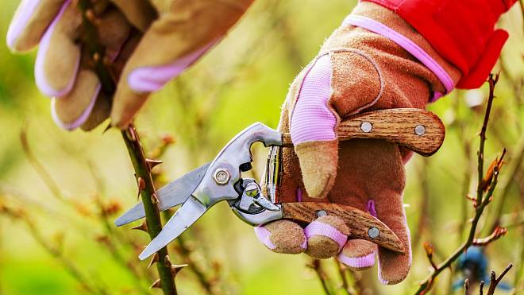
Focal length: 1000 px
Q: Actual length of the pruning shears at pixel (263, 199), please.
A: The object referred to as the pruning shears at pixel (263, 199) is roughly 192 mm long.
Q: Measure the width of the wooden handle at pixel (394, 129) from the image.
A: The wooden handle at pixel (394, 129) has a width of 18 mm.
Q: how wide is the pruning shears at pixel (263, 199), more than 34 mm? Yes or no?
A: yes
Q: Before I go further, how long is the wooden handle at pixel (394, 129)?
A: Along its longest axis, the wooden handle at pixel (394, 129) measures 91 mm.
